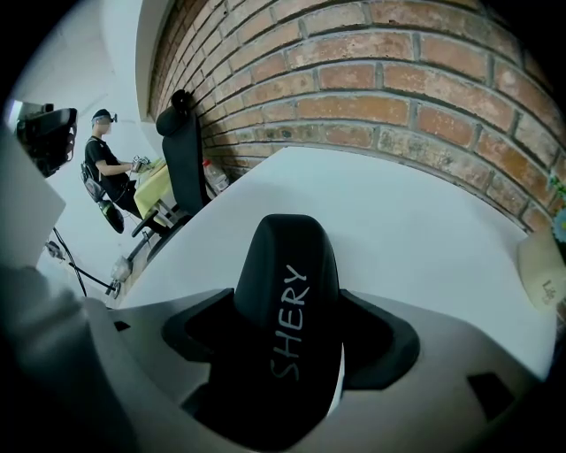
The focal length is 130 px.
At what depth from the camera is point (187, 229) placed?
22.7 centimetres

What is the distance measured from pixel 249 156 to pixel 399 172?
19.87 inches

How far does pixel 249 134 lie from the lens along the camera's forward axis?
0.407 metres

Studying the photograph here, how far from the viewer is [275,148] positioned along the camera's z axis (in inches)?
15.44

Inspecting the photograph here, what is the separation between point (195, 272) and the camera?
16.7 centimetres

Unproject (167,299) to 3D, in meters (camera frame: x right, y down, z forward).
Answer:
(-0.171, 0.107, 0.146)

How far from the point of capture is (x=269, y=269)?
9.2 cm

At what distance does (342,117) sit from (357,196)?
0.181 meters

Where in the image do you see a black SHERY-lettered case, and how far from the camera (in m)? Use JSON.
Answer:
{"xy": [285, 266], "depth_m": 0.091}

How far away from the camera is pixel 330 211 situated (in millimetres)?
177

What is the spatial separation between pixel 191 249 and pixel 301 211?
0.187 metres

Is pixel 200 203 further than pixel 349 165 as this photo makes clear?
Yes

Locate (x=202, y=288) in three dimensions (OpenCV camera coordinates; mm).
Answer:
(-106, 80, 149)

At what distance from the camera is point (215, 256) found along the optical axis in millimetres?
176

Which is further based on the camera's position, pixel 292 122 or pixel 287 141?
pixel 287 141

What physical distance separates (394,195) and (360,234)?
9.9 centimetres

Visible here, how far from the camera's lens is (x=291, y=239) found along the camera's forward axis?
103 millimetres

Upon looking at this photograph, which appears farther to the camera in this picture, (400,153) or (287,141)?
(287,141)
